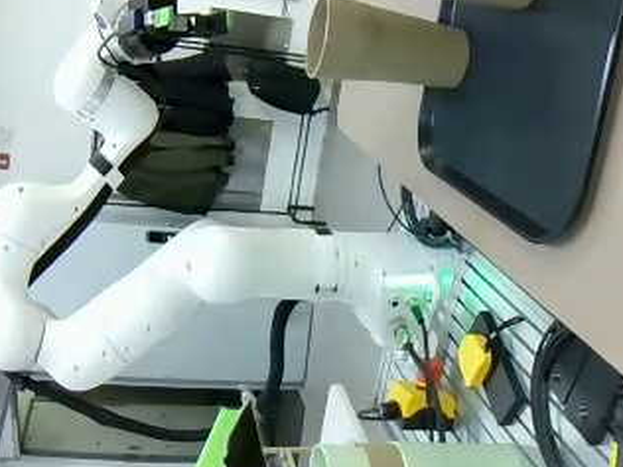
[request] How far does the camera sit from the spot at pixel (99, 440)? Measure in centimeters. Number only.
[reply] 528.6
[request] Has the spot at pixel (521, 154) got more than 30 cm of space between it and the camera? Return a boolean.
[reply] true
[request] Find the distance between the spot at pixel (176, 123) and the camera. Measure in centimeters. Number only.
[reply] 405.7
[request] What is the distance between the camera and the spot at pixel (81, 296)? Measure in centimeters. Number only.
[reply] 434.4
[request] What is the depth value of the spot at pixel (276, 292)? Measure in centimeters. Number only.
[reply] 101.4
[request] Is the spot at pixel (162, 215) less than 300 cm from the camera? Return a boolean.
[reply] false
